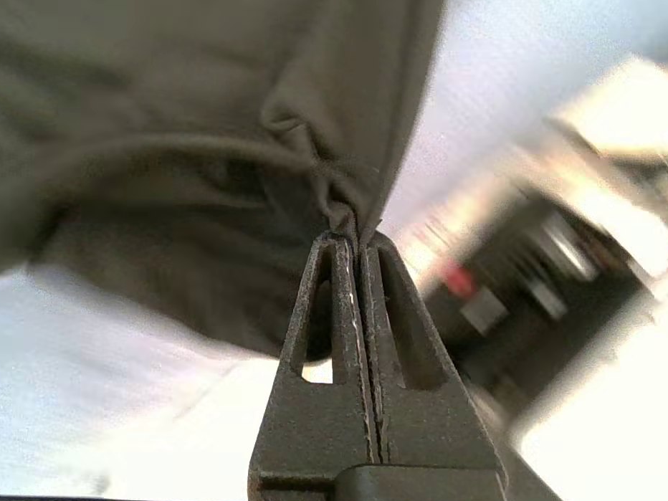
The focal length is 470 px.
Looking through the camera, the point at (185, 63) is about 155 millimetres away.
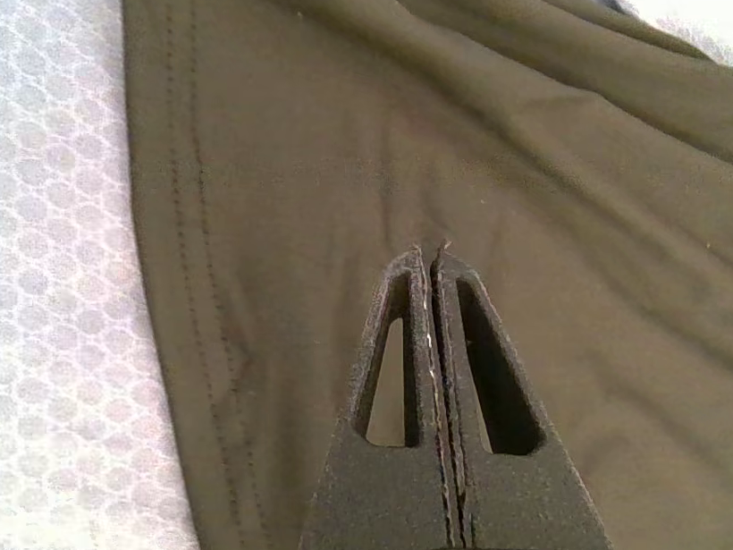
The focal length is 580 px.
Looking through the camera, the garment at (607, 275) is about 221 millimetres away.
